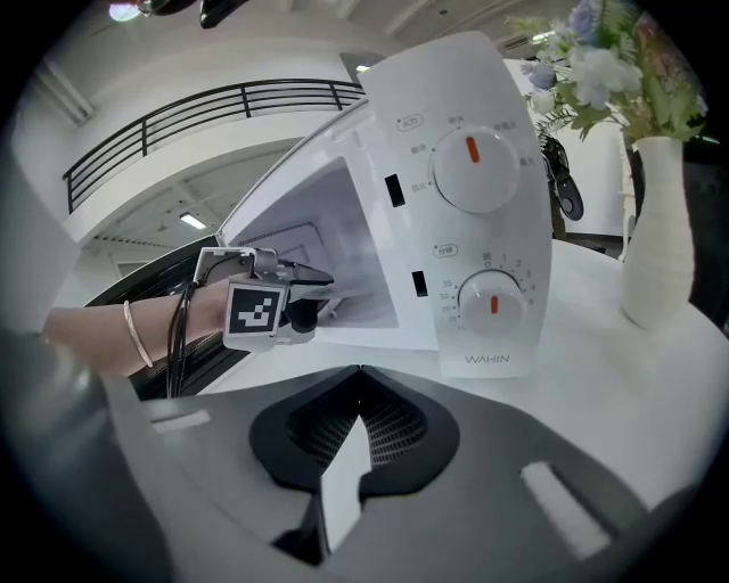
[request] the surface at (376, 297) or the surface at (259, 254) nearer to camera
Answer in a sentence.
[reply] The surface at (259, 254) is closest.
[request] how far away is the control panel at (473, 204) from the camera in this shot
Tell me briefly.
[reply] Somewhere near 0.064m.
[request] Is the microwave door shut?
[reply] No, the microwave is open and a hand is reaching into it.
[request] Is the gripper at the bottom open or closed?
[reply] Closed at the tips
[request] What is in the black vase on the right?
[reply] The vase is white, not black, and it holds flowers.
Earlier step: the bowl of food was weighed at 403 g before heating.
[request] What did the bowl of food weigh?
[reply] 403 g
